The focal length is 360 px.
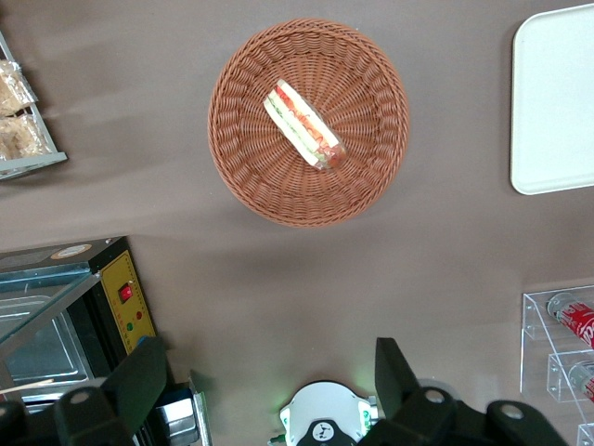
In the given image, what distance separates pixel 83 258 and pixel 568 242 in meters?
0.803

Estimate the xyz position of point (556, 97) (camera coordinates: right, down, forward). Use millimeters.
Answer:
(393, -200, 548)

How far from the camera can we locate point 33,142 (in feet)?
1.834

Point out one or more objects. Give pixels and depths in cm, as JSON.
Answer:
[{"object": "sandwich", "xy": [303, 124], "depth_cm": 46.5}, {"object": "reddish-brown wicker basket", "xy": [241, 167], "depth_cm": 57.4}, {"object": "yellow panel", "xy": [126, 297], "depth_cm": 61.8}, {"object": "cream tray", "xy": [555, 102], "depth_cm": 55.0}]

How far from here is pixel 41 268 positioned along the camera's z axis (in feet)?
1.779

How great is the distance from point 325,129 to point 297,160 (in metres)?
0.129

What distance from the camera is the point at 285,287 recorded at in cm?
66.7

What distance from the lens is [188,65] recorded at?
1.811 ft

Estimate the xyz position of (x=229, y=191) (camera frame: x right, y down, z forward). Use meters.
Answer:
(-0.119, -0.061, 0.613)

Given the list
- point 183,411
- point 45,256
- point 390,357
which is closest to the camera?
point 390,357

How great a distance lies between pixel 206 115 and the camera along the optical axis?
574 mm

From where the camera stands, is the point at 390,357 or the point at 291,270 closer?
the point at 390,357

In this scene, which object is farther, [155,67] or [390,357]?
[155,67]

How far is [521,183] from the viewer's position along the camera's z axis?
1.933 feet

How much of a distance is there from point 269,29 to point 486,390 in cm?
77.0

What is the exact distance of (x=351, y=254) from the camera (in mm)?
642

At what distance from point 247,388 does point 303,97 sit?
0.580 meters

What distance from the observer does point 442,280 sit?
65.2 cm
